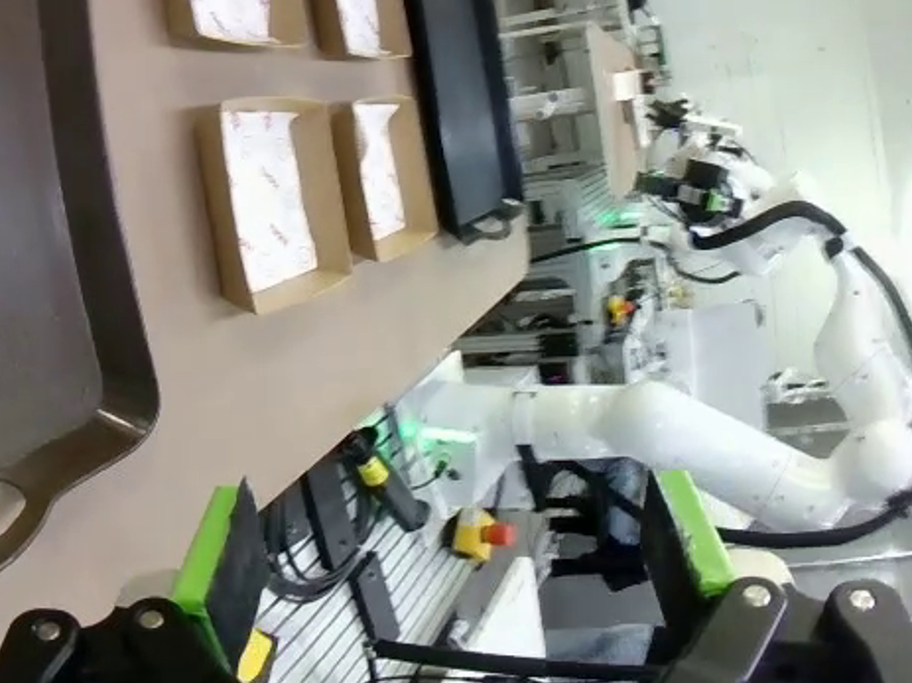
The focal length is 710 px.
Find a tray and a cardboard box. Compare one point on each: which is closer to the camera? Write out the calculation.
Tray: at (457, 58), depth ≈ 91.0 cm
Cardboard box: at (314, 123), depth ≈ 55.2 cm
Comparison: 55.2 < 91.0
Closer: cardboard box
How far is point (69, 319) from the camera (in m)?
0.344
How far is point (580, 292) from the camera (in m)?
2.411
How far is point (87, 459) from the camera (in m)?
0.323
